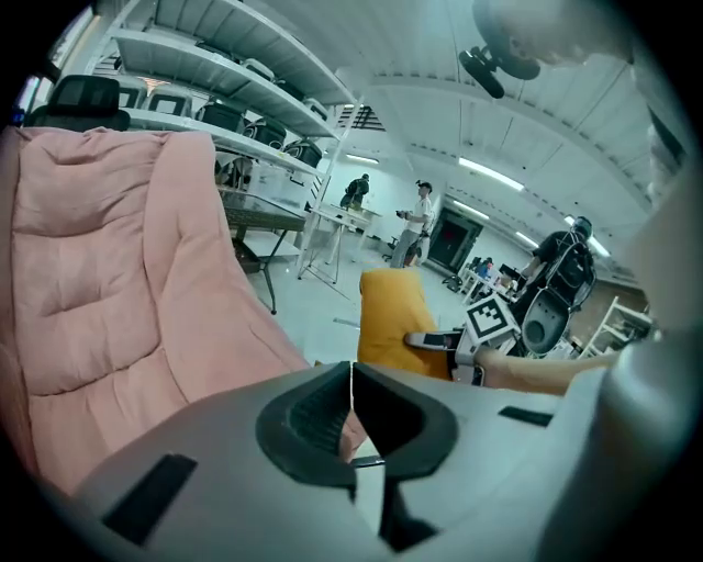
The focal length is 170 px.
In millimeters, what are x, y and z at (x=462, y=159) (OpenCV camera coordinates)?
(1962, -2102, 2185)

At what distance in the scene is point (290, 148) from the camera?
4.032 feet

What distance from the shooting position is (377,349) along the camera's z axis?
320 mm

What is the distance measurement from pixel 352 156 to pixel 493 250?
5305 millimetres

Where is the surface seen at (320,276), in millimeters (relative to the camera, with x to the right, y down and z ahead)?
(-347, -43, 1878)

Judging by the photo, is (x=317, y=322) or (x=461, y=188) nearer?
(x=317, y=322)

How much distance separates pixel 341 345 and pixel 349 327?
13.8 cm

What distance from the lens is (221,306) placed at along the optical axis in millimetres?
201

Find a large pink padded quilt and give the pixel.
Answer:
(100, 296)

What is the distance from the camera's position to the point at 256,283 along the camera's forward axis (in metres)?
1.261

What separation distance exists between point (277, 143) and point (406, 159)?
149.11 inches

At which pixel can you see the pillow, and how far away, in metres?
(390, 319), 0.340 metres

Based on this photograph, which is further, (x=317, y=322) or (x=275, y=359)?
(x=317, y=322)

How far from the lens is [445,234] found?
182.49 inches

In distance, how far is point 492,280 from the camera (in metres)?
3.069

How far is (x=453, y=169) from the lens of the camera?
3.193 meters

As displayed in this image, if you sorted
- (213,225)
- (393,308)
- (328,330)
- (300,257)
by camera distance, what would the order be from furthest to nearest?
(300,257) → (328,330) → (393,308) → (213,225)

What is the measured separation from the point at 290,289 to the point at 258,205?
0.833 m

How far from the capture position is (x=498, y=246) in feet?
13.060
